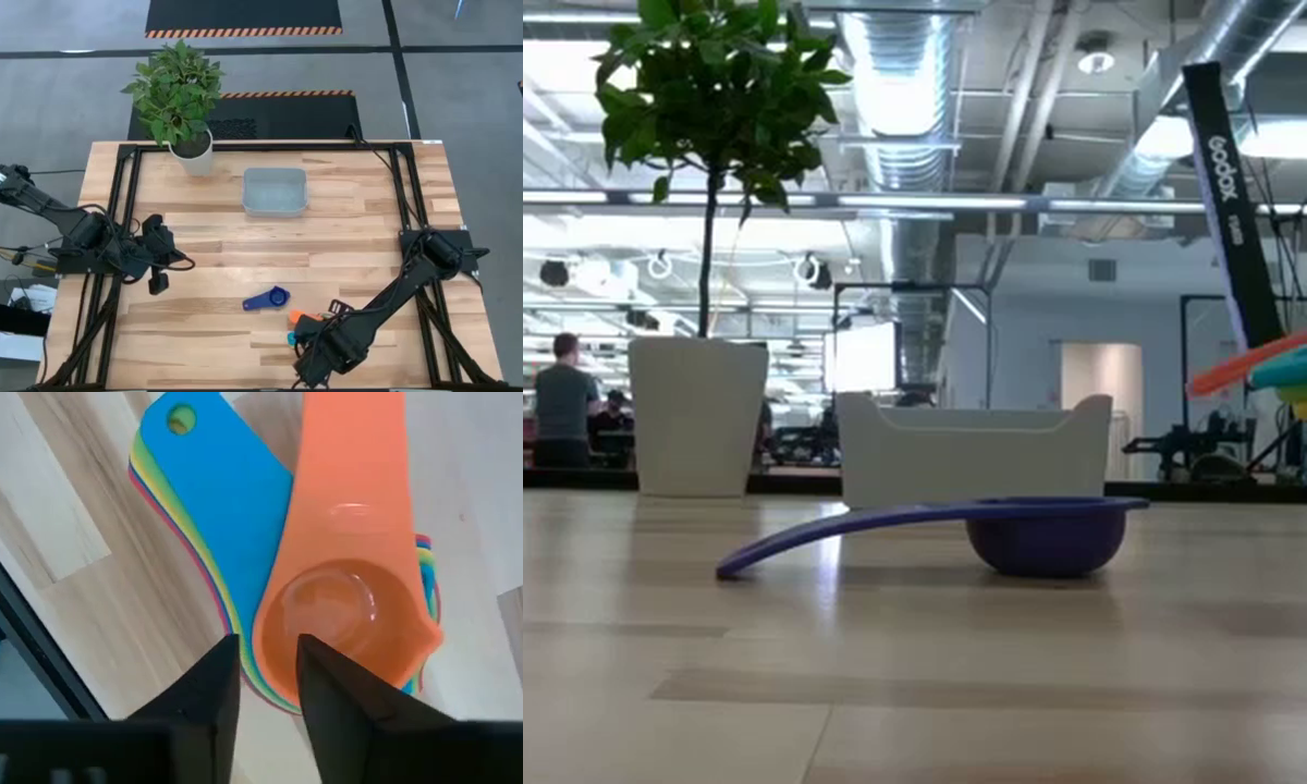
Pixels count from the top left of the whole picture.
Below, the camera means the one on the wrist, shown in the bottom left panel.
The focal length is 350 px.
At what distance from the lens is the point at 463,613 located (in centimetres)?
20.5

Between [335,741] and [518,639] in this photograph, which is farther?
[518,639]

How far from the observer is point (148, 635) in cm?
18.9

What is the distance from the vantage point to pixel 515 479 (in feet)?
0.615

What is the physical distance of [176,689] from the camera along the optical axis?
7.0 centimetres

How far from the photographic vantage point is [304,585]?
12.6cm

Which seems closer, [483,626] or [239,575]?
[239,575]

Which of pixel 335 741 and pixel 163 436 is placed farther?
pixel 163 436

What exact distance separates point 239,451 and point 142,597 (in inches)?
4.00

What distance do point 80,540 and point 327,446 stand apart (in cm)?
12.8

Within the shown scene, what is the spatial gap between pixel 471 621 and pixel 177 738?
21.3cm

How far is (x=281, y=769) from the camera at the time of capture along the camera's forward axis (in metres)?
0.222

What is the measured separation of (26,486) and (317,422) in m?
0.140

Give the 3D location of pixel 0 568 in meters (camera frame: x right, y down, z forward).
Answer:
(-0.132, -0.010, 0.171)

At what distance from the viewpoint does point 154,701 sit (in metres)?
0.065

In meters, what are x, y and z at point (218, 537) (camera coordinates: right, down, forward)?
(-0.014, -0.016, 0.115)

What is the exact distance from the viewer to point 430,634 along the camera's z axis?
11.6 centimetres
